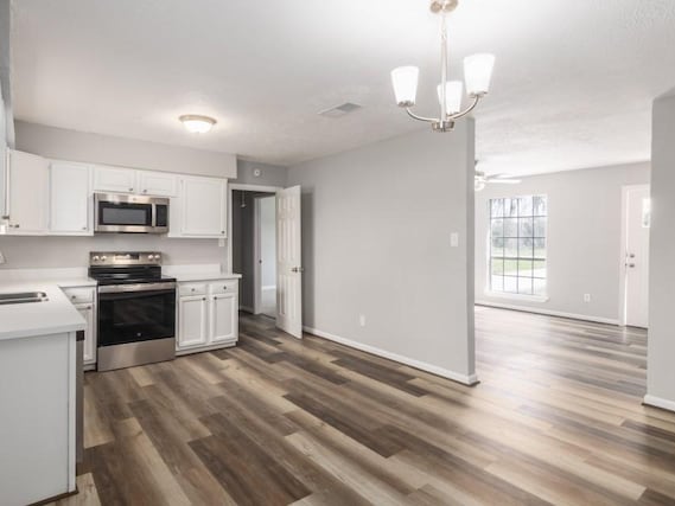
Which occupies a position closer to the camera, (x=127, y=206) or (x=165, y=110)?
(x=165, y=110)

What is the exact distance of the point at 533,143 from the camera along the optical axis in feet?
15.5

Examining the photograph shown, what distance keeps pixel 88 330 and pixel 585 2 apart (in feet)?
14.3

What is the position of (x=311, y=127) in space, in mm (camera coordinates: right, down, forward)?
(-251, -1196, 3898)

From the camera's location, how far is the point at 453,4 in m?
1.85

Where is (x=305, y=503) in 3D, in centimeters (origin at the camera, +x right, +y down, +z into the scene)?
(-16, 122, 199)

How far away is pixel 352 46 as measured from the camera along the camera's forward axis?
230cm

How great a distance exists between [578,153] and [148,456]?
18.5 ft

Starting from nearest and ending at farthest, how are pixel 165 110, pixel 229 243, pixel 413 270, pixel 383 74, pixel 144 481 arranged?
pixel 144 481 < pixel 383 74 < pixel 165 110 < pixel 413 270 < pixel 229 243

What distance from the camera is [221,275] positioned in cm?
474

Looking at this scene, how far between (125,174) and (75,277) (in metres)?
1.18

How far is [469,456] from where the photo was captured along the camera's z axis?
2448mm

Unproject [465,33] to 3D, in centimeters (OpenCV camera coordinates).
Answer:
(67, -115, 217)

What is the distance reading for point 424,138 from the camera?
400 centimetres

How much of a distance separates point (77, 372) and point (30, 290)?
1.53 meters

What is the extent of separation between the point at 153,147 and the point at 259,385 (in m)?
2.82

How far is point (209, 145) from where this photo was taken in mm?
4582

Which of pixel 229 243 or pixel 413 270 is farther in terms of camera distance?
pixel 229 243

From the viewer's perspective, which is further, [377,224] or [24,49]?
[377,224]

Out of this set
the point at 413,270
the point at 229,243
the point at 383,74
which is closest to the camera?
the point at 383,74

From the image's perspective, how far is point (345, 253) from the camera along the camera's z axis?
16.4ft

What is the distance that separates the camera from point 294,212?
5.28 metres

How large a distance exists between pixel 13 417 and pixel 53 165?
2871 mm
